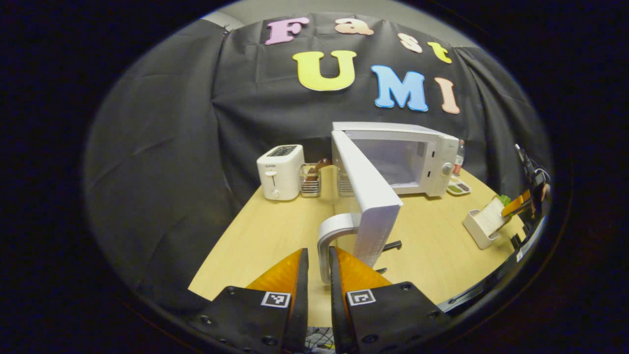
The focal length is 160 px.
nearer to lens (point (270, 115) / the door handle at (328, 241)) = door handle at (328, 241)
